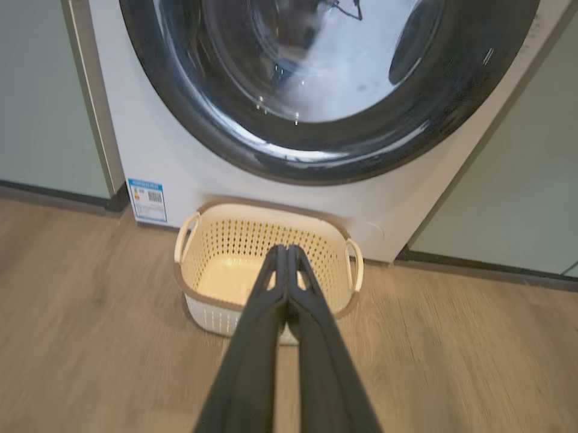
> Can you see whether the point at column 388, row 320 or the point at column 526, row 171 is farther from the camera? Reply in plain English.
The point at column 388, row 320 is further.
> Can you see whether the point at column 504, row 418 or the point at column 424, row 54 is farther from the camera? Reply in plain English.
The point at column 504, row 418 is further.
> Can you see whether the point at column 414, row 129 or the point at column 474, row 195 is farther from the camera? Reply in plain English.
The point at column 474, row 195 is further.
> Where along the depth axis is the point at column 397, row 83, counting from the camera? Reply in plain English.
Around 40.1 centimetres.
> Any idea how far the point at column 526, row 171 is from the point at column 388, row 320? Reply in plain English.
Close to 38.1 centimetres.
